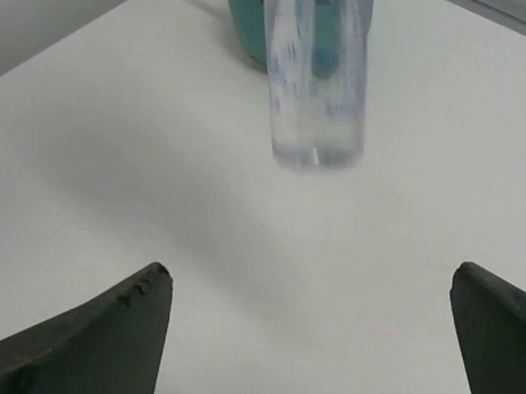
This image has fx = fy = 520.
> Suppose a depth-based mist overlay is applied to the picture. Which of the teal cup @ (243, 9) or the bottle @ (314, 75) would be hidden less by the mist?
The bottle
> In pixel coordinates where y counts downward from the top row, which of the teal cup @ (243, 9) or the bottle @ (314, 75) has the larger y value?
The bottle
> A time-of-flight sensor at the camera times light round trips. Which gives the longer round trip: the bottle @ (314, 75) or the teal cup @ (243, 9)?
The teal cup
